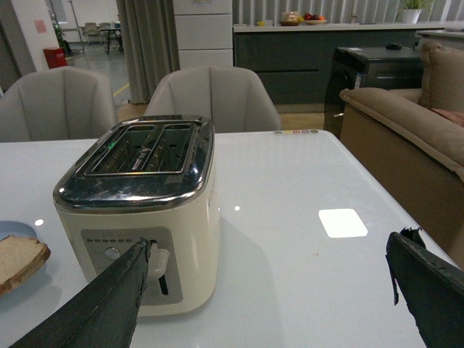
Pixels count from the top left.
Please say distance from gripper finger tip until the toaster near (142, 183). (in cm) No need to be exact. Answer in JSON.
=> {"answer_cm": 20}
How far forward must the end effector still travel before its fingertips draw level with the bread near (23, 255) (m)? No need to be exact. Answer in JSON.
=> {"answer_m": 0.21}
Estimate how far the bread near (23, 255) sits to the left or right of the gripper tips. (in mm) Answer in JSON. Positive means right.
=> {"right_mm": -295}
